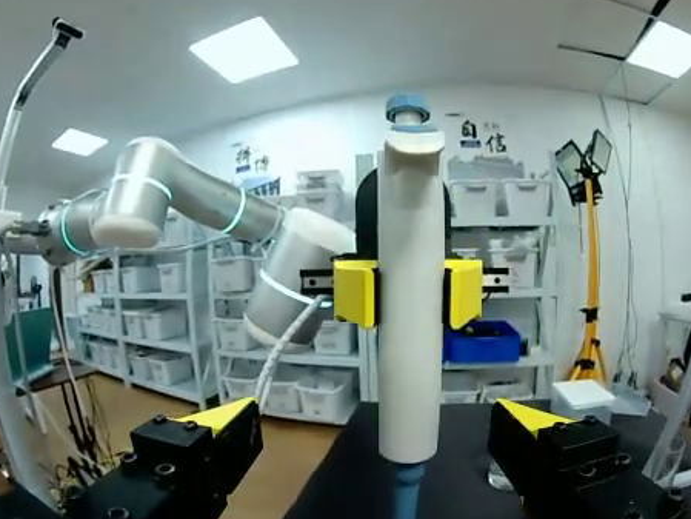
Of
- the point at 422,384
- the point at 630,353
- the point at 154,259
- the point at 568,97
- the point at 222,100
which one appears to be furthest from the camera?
the point at 154,259

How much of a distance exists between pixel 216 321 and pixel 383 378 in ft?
7.70

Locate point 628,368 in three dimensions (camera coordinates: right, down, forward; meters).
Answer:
(2.258, 0.830, 1.750)

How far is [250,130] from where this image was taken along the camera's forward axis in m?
2.87

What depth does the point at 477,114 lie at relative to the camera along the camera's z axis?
2.27 metres

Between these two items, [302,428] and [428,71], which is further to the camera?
[428,71]

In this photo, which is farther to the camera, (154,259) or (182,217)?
(154,259)

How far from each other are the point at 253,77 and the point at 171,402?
110.34 inches

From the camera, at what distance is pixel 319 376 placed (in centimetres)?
218.9

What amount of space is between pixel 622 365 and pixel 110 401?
4489 mm

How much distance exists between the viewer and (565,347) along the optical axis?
1.95m

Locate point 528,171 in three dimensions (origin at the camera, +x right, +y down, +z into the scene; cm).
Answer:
(137.2, -70.4, 213.7)

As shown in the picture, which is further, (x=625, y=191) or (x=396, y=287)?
(x=625, y=191)

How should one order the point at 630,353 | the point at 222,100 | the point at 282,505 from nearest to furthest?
1. the point at 282,505
2. the point at 630,353
3. the point at 222,100

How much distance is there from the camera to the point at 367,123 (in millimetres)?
2532

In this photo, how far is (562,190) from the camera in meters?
2.00

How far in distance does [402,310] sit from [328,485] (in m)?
0.43

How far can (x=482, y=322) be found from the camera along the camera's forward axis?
216.0cm

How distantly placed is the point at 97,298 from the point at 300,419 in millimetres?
3068

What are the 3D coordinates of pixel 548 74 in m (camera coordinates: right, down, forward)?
(1.562, -1.544, 1.922)

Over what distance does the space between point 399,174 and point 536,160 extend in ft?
8.50

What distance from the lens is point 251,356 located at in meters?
2.15

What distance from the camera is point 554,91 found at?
2076 mm
